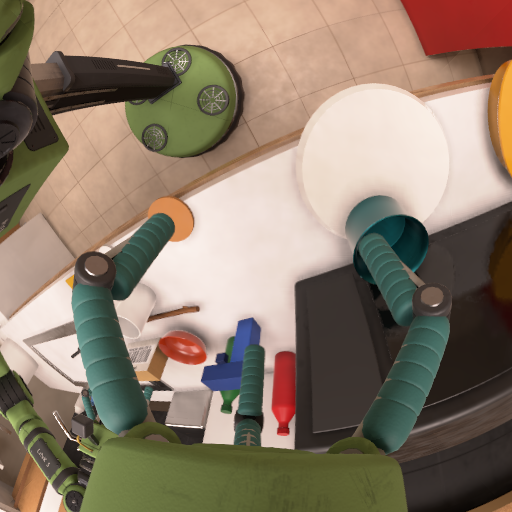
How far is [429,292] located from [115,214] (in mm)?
1816

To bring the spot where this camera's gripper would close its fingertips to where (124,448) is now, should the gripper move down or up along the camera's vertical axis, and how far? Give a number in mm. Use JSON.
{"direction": "down", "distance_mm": 21}

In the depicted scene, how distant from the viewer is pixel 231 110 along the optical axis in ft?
3.099

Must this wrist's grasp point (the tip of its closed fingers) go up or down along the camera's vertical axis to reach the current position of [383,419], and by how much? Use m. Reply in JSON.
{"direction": "down", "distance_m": 0.026}

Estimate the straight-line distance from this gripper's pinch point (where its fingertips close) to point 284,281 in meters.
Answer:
0.425

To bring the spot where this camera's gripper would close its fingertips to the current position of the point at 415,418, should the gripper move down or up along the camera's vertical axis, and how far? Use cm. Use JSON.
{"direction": "down", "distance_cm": 2.7}

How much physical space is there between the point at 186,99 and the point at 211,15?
528 mm

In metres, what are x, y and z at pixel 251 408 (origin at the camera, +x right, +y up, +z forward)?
(-0.002, -0.082, 0.119)

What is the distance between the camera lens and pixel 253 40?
892 millimetres

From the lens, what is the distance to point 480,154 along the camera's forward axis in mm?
323

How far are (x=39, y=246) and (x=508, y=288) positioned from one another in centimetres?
246.6

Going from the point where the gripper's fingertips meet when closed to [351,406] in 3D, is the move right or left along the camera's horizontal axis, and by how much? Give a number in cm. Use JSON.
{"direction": "right", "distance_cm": 12.1}

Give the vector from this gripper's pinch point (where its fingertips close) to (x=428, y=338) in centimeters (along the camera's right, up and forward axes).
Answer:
(4.5, -1.0, -7.3)

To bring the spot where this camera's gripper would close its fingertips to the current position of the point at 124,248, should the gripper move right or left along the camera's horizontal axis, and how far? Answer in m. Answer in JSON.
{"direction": "left", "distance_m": 0.050}

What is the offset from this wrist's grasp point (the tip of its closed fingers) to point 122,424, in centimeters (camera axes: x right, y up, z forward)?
(-3.4, -2.5, -8.6)

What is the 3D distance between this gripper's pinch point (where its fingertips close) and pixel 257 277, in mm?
421

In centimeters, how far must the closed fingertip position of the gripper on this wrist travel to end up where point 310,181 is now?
31.2

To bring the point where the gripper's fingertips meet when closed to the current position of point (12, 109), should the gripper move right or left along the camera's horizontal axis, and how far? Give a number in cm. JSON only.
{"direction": "left", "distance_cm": 18.5}

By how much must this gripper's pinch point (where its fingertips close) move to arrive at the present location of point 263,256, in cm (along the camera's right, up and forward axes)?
(1.2, 1.3, 38.6)

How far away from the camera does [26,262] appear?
1.342m
